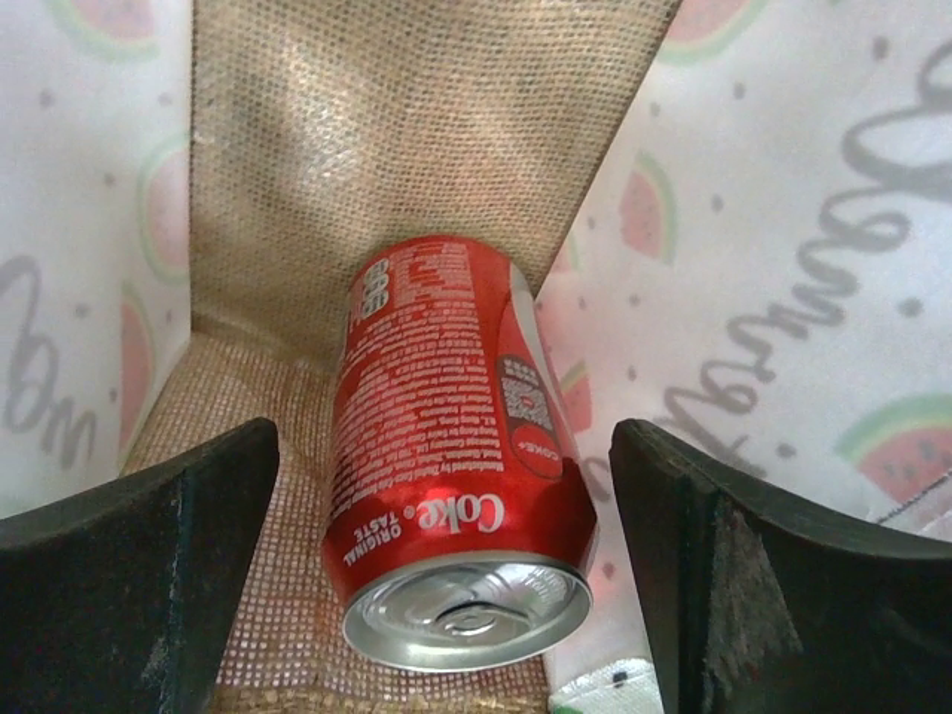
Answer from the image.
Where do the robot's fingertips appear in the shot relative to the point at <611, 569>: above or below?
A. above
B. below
A. above
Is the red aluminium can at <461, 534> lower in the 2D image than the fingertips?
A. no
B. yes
B. yes
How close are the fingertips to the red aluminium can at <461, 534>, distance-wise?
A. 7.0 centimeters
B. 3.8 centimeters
B. 3.8 centimeters
